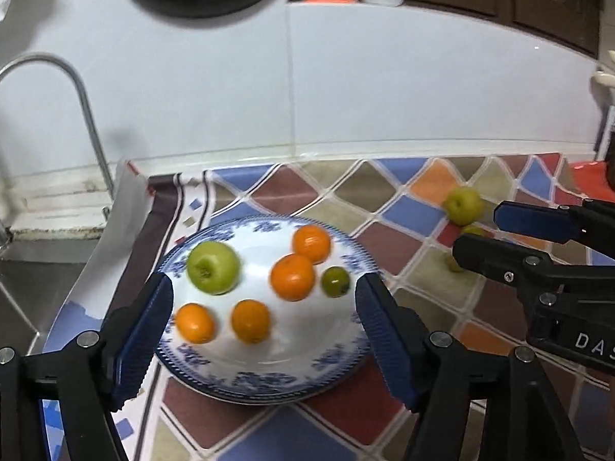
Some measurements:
Estimate the orange at (291, 273)'s real width, not how big it looks in the image. Use millimeters. Tell me briefly.
Answer:
Side to side, the width of the orange at (291, 273) is about 39 mm.
Estimate the green apple at (212, 264)'s real width, not how big it looks in the image. Use millimeters. Tell me briefly.
Answer:
Side to side, the width of the green apple at (212, 264) is about 48 mm.
